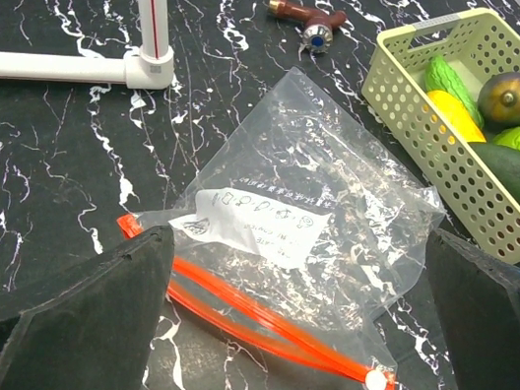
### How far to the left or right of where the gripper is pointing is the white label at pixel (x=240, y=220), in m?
Left: 0.046 meters.

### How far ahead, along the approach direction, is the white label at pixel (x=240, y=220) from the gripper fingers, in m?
0.105 meters.

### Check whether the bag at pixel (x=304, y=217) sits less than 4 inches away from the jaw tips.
No.

